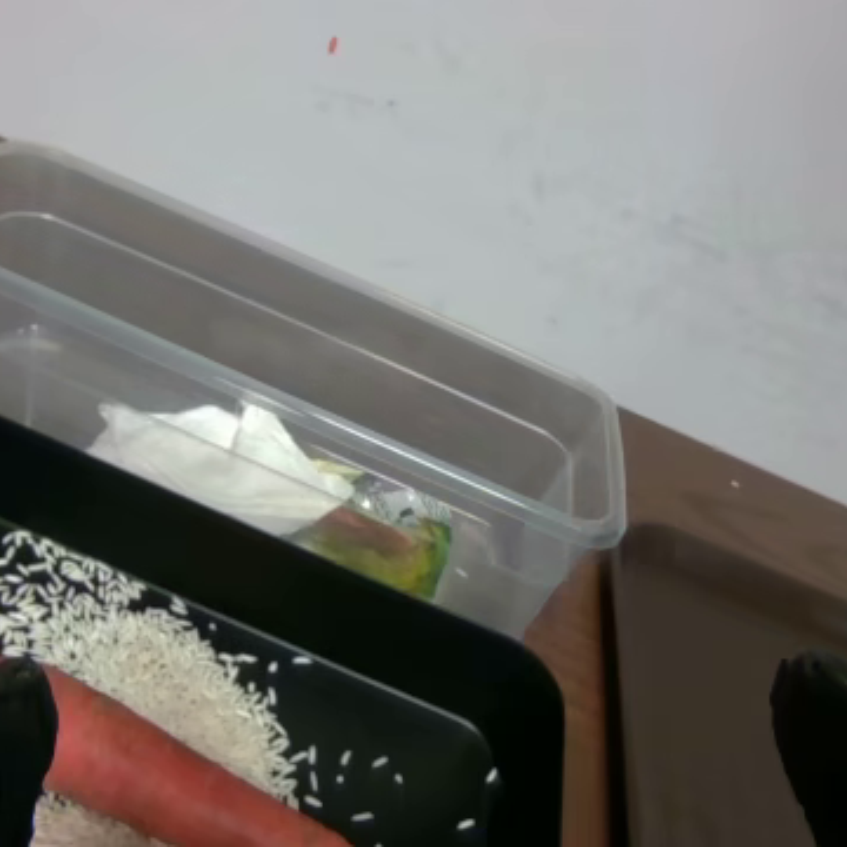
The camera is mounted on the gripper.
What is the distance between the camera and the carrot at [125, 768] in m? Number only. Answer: 0.213
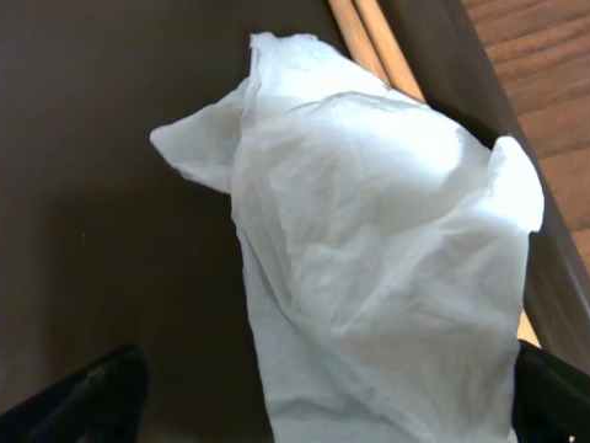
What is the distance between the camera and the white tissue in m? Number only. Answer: 0.091
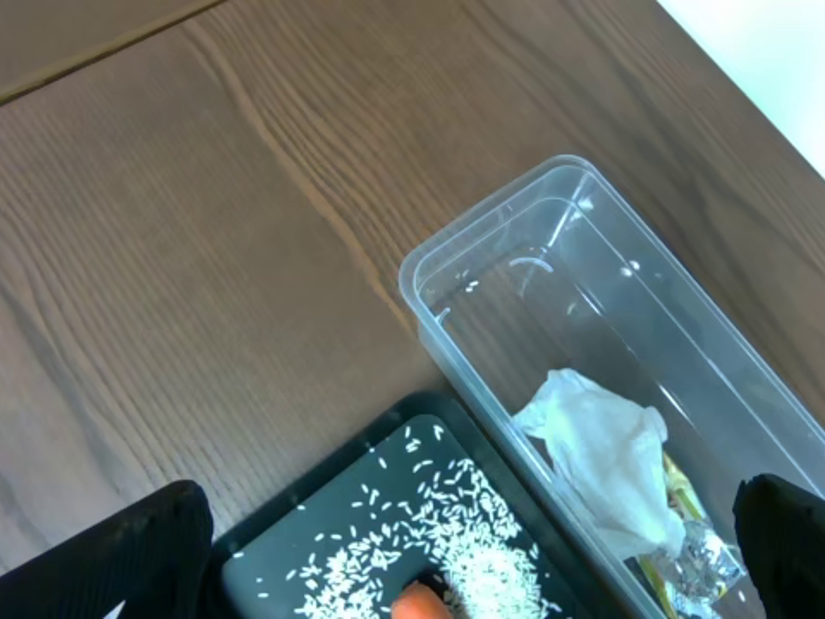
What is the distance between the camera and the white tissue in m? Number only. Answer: 0.358
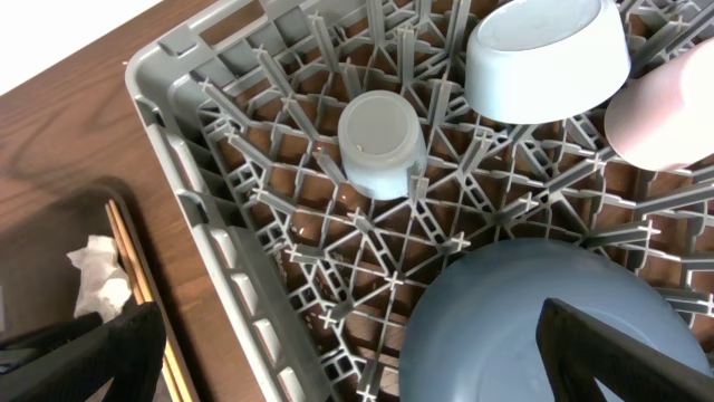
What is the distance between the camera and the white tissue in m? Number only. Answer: 0.357
